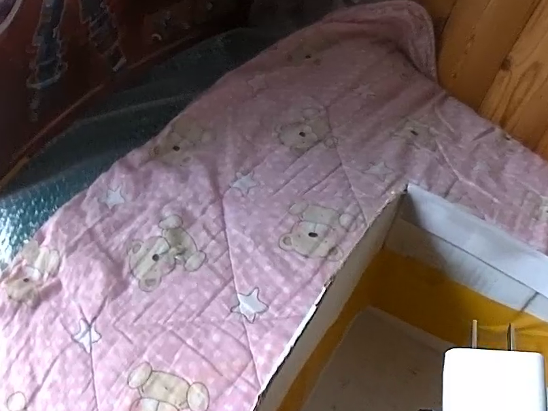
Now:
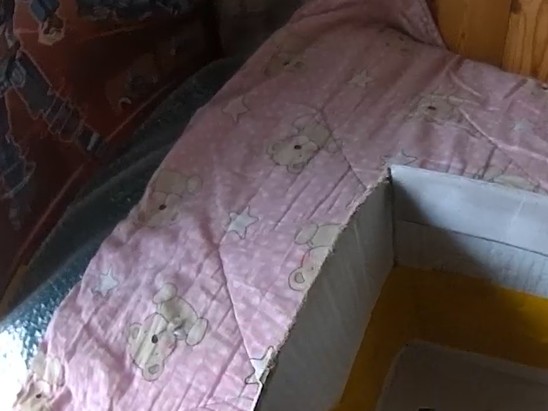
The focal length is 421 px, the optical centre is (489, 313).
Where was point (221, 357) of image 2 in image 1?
[213, 286]
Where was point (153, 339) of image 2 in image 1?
[154, 257]
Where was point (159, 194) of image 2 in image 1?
[176, 136]
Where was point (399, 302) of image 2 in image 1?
[375, 274]
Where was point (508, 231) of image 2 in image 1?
[467, 243]
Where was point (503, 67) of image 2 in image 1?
[479, 111]
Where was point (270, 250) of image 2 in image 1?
[267, 212]
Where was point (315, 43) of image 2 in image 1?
[335, 46]
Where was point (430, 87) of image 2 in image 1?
[416, 113]
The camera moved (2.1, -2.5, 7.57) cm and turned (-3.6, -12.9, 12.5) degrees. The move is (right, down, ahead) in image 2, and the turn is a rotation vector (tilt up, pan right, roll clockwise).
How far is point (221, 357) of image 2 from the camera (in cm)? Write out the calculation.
Same point in image 1: (213, 286)
Lens distortion: too large to triangulate
Depth by eye ≈ 20.6 cm
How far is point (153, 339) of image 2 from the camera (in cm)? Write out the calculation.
Same point in image 1: (154, 257)
Lens distortion: too large to triangulate
Depth by eye ≈ 20.2 cm
